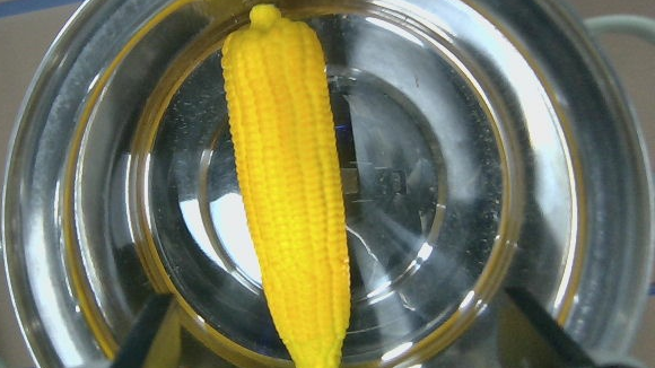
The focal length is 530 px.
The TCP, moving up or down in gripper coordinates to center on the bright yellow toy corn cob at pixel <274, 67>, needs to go 70 mm up.
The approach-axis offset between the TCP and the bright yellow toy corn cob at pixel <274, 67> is 76 mm.
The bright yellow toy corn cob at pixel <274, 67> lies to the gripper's left.
